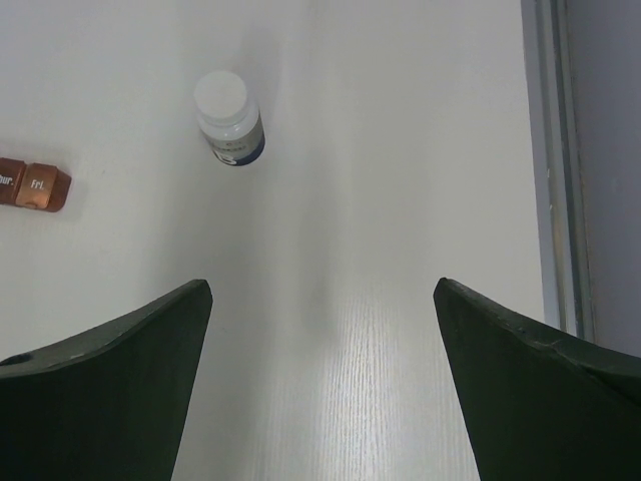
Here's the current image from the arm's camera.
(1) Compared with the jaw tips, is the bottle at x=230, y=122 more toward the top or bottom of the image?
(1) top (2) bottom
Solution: 1
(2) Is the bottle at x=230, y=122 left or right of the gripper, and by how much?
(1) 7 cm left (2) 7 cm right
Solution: 1
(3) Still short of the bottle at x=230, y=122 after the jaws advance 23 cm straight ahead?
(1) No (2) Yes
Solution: 1
